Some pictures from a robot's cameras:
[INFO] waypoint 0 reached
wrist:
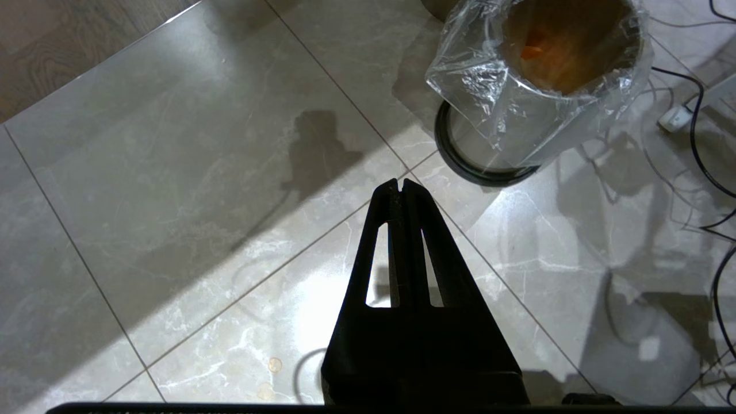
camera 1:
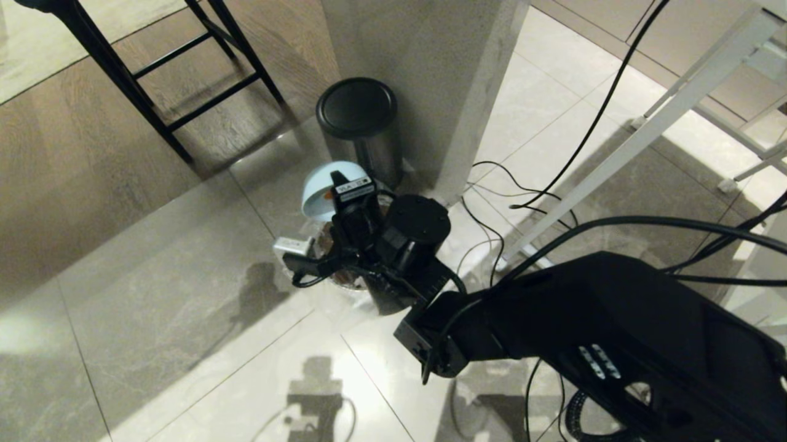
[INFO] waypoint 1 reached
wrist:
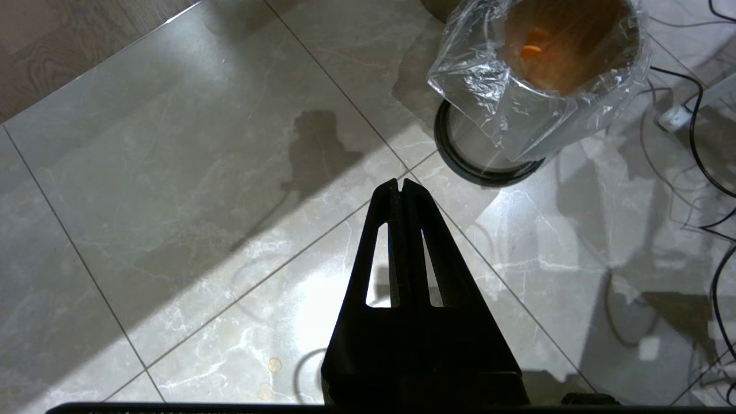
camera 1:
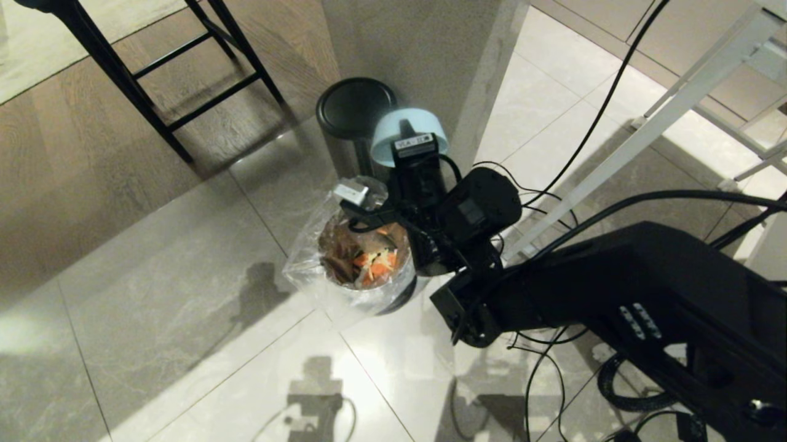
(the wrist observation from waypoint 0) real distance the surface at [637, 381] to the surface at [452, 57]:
65.9 cm
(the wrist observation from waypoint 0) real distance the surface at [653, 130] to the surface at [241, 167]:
86.9 cm
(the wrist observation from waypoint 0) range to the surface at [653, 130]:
78.1 cm
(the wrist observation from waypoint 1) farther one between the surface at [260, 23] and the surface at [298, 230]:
The surface at [260, 23]
